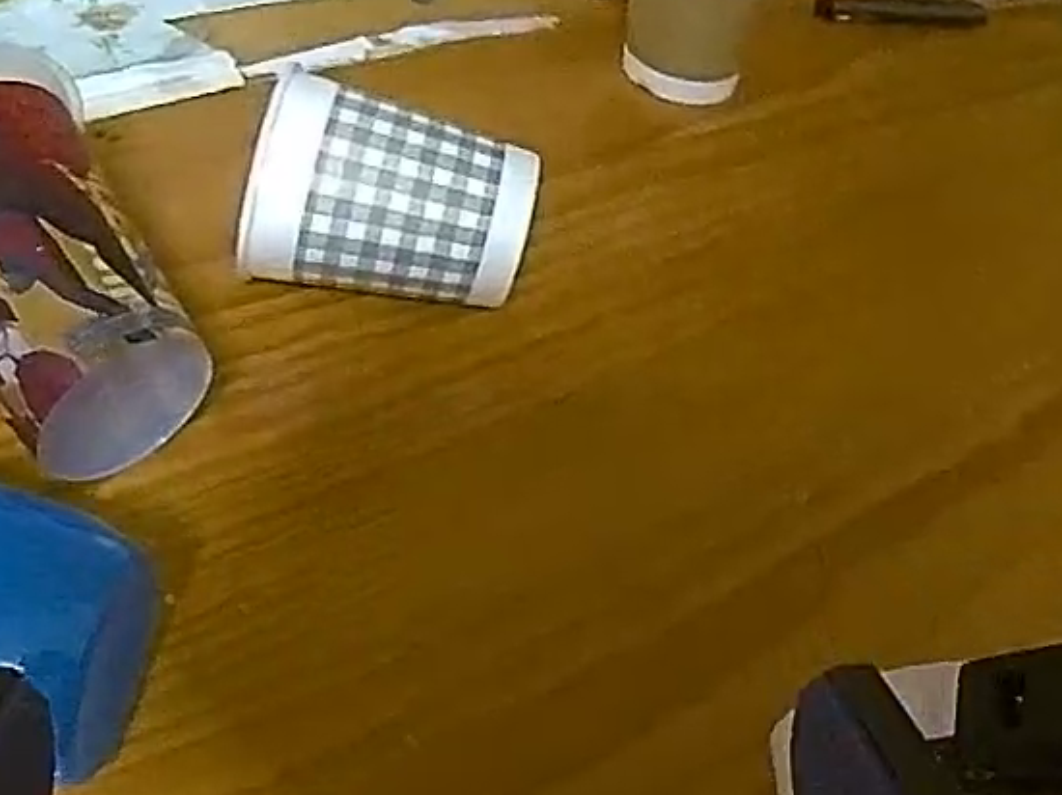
Question: A sideways reach starts at the checked cup near (x=387, y=215) and ends at the printed red cup near (x=20, y=282). Which image direction is that, left or right?
[A] right
[B] left
Answer: [B] left

Question: Which direction, left or right in the image, do you nudge the printed red cup near (x=20, y=282) to move it farther from the checked cup near (x=387, y=215)?
[A] left
[B] right
Answer: [A] left

